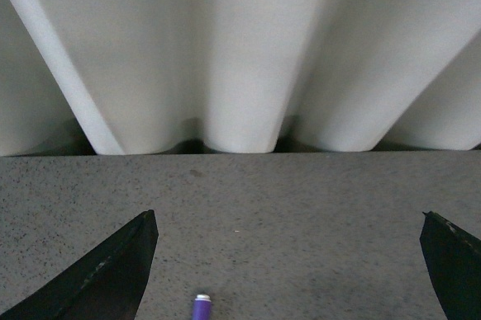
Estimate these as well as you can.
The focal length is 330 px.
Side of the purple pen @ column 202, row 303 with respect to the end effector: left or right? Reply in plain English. Relative to my fingers, the purple pen @ column 202, row 303 is on my left.
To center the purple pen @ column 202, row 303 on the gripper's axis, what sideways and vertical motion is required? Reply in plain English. The alignment correction needed for the purple pen @ column 202, row 303 in gripper coordinates is 61 millimetres left and 216 millimetres down.
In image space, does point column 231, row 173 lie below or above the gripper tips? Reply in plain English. In the photo, point column 231, row 173 is above the gripper tips.
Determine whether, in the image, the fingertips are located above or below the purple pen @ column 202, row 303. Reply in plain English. In the image, the fingertips are above the purple pen @ column 202, row 303.
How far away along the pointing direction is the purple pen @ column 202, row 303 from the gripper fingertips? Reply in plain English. The purple pen @ column 202, row 303 lies ahead of the gripper tips, along the gripper axis, by 129 millimetres.
